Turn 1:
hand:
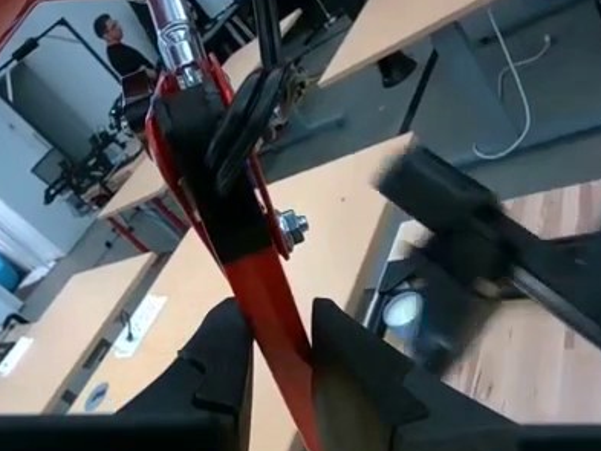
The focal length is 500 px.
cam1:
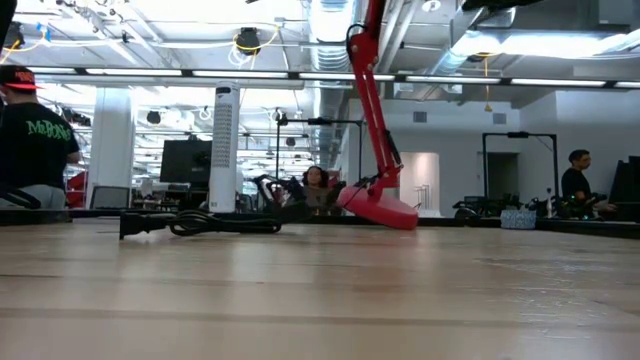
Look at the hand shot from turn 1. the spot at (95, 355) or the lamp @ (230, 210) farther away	the spot at (95, 355)
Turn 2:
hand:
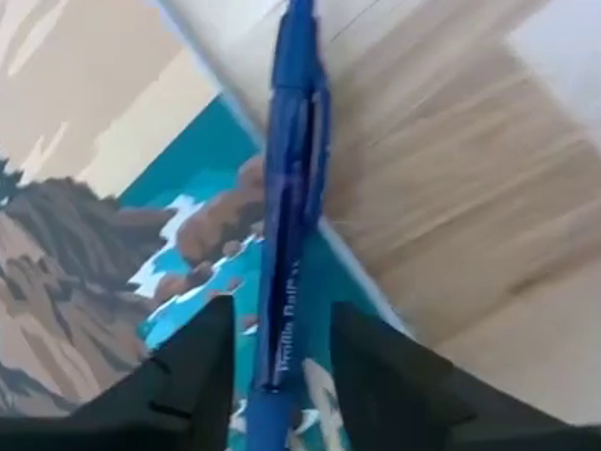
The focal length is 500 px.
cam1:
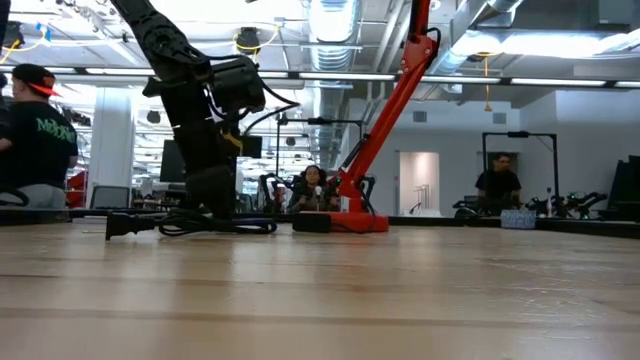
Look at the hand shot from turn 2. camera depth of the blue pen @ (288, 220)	11.8 cm
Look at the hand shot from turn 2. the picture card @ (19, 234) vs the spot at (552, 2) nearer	the spot at (552, 2)
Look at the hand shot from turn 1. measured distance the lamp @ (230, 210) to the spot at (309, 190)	116.1 cm
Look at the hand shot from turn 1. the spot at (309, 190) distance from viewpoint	124.8 cm
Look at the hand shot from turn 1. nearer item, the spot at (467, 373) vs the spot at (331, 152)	the spot at (467, 373)
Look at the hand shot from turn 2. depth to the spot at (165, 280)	15.3 cm
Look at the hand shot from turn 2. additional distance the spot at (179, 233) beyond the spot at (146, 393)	8.8 cm
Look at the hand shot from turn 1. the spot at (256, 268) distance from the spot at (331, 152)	319.9 cm
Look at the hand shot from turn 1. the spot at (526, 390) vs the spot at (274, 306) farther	the spot at (526, 390)
